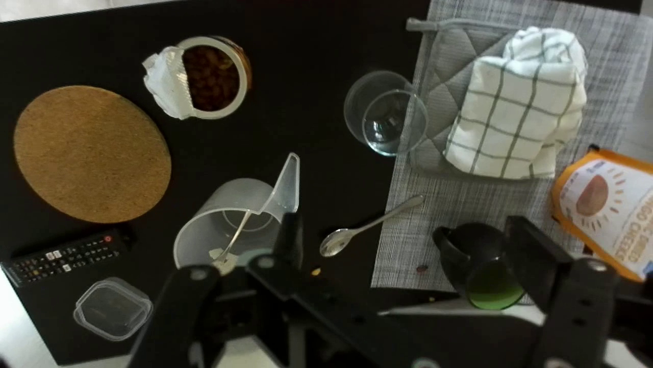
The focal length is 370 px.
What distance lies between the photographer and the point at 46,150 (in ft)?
1.55

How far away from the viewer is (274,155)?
506 mm

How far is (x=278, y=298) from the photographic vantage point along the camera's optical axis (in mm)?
98

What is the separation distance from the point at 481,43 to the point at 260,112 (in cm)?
29.0

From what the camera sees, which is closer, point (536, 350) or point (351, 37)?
point (536, 350)

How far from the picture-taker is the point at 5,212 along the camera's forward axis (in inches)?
19.97

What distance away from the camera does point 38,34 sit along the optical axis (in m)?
0.43

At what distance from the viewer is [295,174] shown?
18.08 inches

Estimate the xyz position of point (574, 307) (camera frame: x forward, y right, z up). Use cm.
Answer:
(8.8, 5.7, -2.8)

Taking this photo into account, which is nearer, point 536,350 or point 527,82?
point 536,350

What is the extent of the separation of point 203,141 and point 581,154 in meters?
0.53

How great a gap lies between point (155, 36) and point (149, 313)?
1.343 feet

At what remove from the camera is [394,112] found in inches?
18.55

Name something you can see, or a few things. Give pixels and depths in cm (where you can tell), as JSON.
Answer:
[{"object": "translucent plastic measuring jug", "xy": [230, 197], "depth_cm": 44.3}, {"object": "spoon-like utensil", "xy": [235, 236], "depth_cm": 53.5}, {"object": "clear stemless glass", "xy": [374, 110]}]

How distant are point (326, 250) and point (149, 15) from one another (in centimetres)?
37.9

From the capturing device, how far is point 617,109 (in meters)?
0.52

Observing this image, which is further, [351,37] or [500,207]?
[500,207]

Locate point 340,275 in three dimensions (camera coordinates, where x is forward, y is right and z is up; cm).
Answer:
(59.6, 1.9, -14.3)
